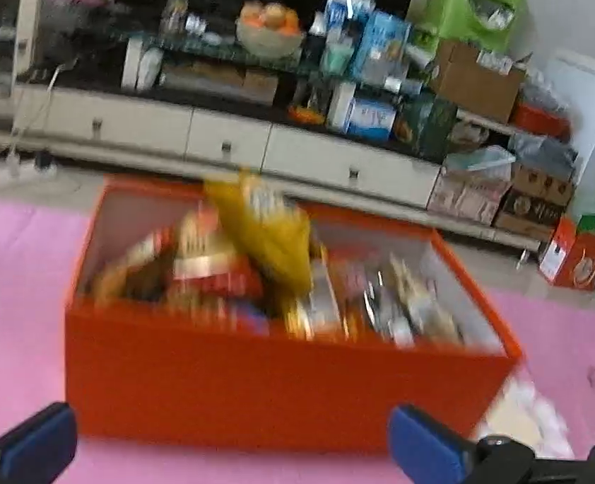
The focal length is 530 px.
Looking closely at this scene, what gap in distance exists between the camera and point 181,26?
152.9 cm

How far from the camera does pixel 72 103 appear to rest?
145.3 centimetres

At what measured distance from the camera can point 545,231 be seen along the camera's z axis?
179.8 centimetres

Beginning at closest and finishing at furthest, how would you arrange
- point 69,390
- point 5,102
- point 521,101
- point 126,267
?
1. point 69,390
2. point 126,267
3. point 5,102
4. point 521,101

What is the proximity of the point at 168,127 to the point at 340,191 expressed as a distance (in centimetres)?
57.3

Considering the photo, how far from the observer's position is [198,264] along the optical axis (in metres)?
0.315

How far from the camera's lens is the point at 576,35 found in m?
2.048

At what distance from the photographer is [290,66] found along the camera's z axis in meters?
1.579

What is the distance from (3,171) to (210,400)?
141.6 cm

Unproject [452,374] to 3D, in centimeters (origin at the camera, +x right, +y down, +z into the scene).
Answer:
(9.7, 8.0, 30.7)

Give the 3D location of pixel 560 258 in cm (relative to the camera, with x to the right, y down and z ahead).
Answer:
(96.2, 4.5, 175.1)

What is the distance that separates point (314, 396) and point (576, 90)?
196.6 centimetres

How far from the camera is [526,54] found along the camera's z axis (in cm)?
206.8

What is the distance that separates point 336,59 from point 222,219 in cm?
139.5

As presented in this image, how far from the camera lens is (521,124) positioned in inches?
69.07

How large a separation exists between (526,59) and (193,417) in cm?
221.3

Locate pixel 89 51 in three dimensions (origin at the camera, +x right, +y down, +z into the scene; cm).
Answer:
(-67.5, -64.7, 157.6)

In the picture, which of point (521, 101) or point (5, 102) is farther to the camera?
point (521, 101)

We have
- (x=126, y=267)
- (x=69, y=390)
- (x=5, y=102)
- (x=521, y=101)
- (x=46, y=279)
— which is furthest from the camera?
(x=521, y=101)

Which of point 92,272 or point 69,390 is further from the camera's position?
point 92,272

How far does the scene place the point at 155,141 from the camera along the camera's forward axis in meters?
1.546

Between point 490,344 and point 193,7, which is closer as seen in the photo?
point 490,344

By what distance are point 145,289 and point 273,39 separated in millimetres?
1372
